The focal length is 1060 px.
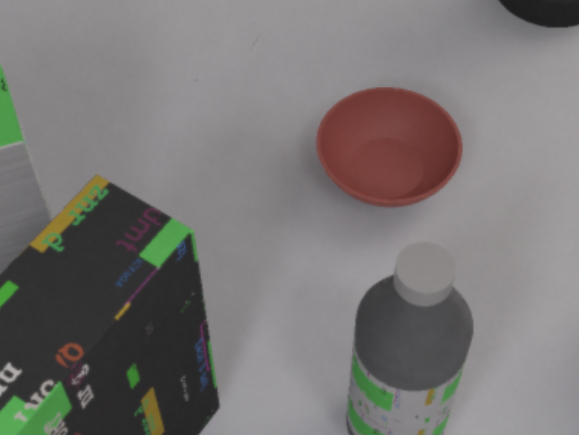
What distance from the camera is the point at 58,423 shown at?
489 millimetres

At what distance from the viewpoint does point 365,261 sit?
2.465ft

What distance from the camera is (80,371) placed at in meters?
0.482

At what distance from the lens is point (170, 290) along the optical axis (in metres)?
0.527

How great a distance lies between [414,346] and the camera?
547mm

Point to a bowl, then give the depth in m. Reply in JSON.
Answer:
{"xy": [389, 146], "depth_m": 0.804}

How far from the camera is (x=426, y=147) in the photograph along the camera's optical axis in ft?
2.617

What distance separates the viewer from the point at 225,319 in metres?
0.726

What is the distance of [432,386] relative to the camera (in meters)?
0.570

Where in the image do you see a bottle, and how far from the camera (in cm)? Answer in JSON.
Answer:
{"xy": [408, 357], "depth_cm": 55.0}

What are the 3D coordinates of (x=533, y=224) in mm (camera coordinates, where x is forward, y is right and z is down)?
(768, 177, 5)

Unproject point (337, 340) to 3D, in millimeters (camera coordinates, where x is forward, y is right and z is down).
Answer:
(716, 33, 83)

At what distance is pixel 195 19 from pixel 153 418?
400 millimetres
